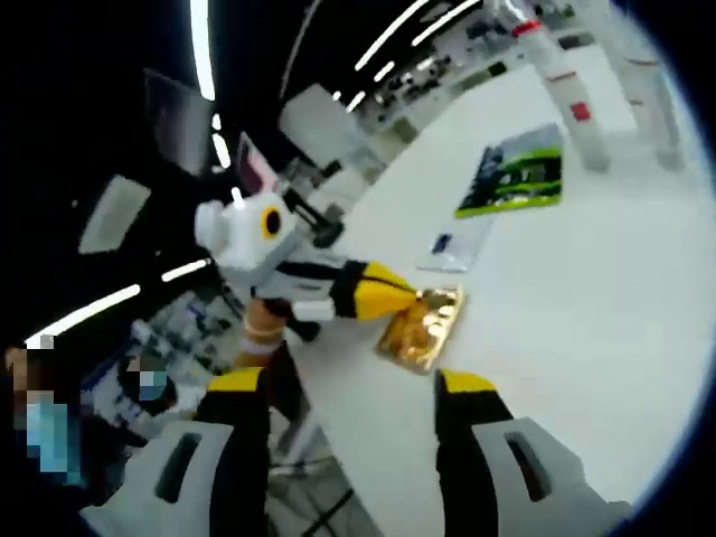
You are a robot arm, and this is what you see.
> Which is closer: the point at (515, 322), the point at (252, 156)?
the point at (515, 322)
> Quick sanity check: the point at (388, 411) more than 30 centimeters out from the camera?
nope
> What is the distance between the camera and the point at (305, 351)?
about 28.7 centimeters
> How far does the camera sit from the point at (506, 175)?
about 19.7 centimeters
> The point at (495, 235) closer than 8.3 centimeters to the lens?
nope
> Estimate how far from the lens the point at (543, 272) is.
about 11.3 centimeters
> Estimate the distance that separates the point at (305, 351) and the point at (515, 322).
about 24.6 centimeters
